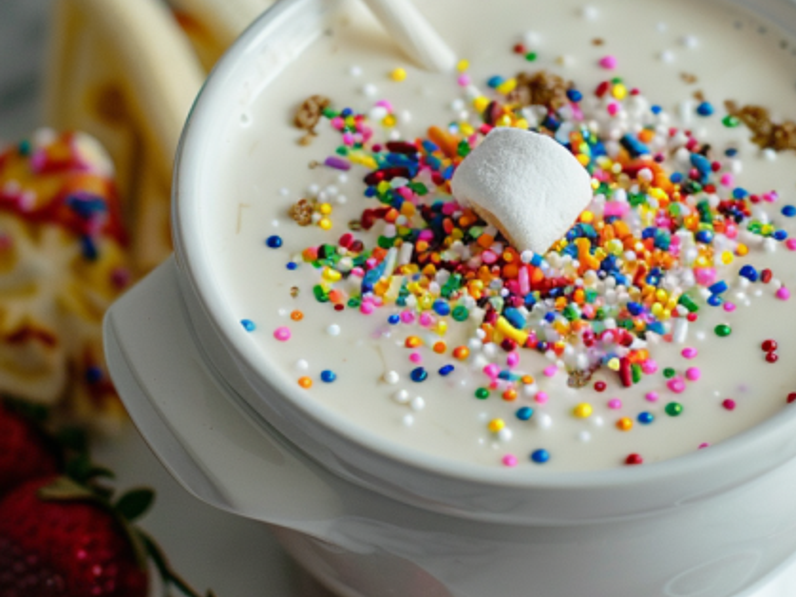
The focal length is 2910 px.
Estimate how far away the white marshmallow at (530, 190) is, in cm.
48.5
